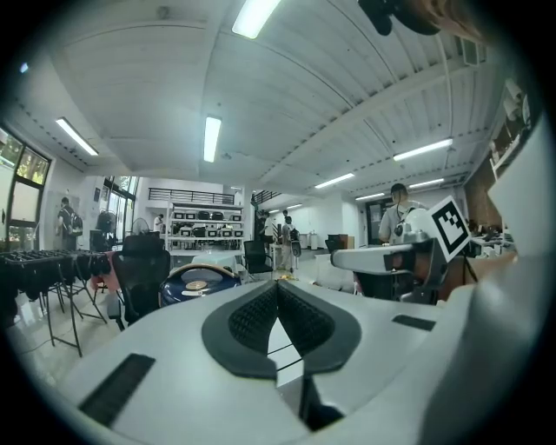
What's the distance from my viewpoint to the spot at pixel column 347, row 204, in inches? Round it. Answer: The camera sees the spot at pixel column 347, row 204 at a depth of 199 in.
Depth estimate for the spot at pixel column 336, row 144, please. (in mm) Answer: The spot at pixel column 336, row 144 sits 2283 mm from the camera.
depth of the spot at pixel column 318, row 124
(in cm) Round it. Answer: The z-distance from the camera to the spot at pixel column 318, row 124 is 182 cm.
